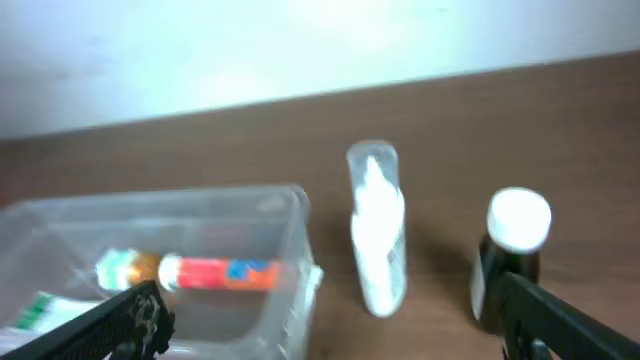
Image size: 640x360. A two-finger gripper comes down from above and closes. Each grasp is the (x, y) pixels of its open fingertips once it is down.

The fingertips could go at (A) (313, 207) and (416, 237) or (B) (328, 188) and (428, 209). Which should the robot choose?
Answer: B

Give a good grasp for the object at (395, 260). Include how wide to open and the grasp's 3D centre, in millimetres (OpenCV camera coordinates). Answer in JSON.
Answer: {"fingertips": [[338, 195], [408, 210]], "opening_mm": 49, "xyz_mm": [36, 16, 213]}

